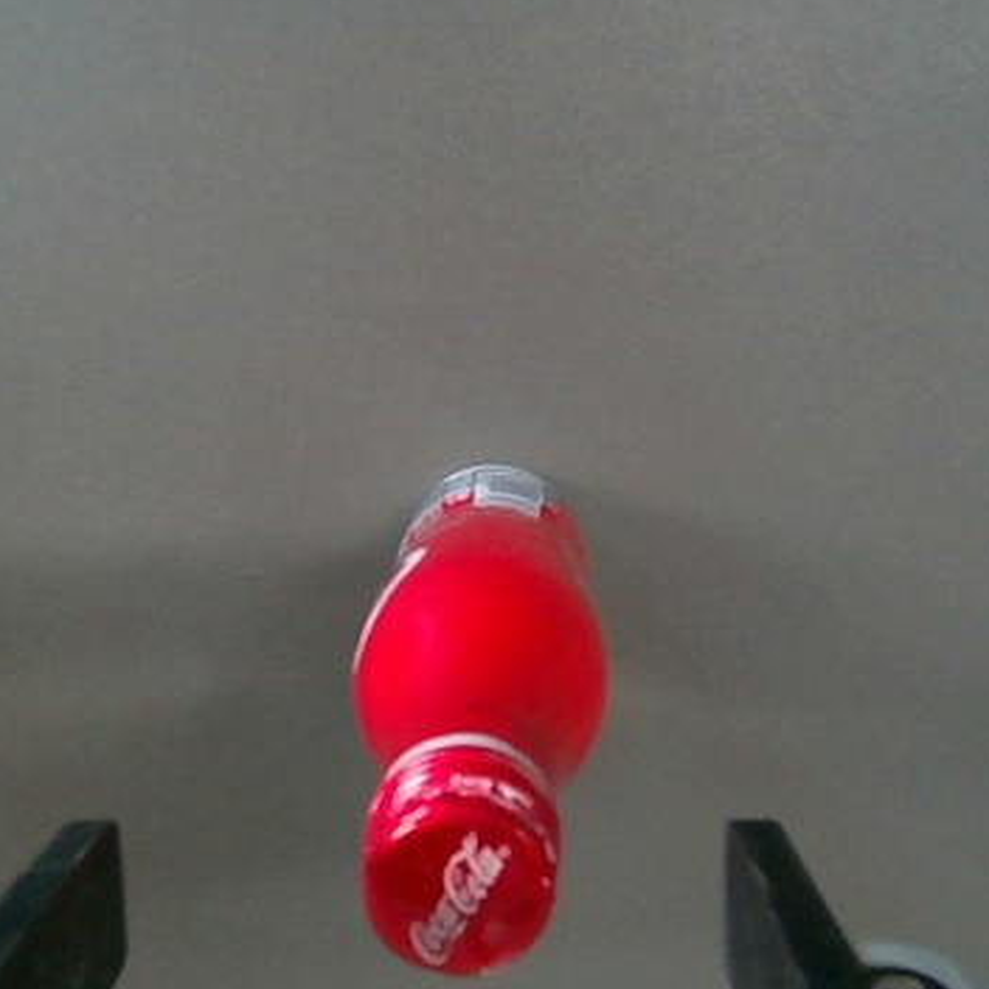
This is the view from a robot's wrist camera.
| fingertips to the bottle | Right 0.010 metres, up 0.019 metres and forward 0.039 metres. |
